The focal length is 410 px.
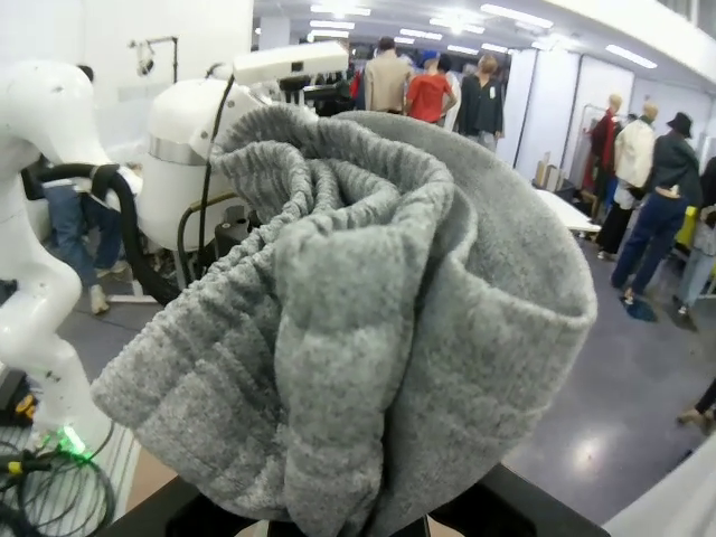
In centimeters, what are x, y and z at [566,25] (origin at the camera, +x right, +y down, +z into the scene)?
(266.1, -327.2, 397.8)

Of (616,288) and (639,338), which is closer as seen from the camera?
(639,338)

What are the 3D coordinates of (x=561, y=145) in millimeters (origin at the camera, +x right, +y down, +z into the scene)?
(2719, -1810, 4793)

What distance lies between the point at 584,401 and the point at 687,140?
2346 millimetres

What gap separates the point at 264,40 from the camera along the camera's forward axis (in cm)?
624.9

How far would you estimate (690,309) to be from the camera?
2785 millimetres

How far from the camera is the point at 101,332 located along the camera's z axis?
213.5 cm

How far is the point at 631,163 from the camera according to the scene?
9.991 ft

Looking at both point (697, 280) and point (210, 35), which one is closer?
point (697, 280)

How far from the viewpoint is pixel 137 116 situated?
2.145 metres

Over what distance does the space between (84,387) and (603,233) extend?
169.22 inches

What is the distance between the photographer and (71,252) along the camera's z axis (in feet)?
7.048

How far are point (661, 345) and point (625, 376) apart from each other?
613 mm

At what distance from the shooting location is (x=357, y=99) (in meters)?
3.811

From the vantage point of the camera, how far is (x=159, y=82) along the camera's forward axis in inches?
81.89

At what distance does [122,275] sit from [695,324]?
15.212ft

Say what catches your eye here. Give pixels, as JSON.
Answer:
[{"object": "ribbed waistband", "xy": [244, 266]}]

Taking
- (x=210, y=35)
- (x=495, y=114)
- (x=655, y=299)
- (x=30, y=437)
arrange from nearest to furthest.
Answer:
1. (x=30, y=437)
2. (x=655, y=299)
3. (x=210, y=35)
4. (x=495, y=114)
